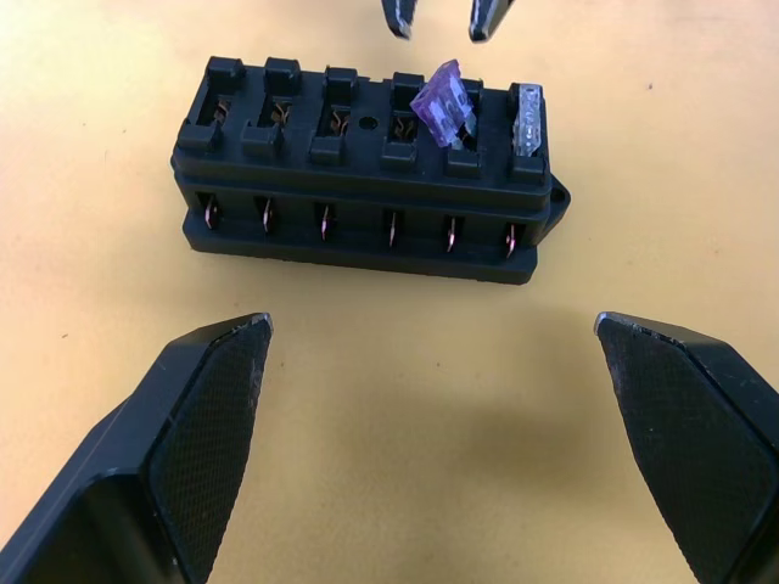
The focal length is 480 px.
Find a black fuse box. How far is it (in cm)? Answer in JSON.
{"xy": [301, 164], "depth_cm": 10.9}
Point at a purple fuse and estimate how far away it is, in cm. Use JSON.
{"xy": [442, 106], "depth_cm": 10.8}
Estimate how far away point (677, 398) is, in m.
0.074
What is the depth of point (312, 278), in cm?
12.6
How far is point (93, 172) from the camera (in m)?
0.140
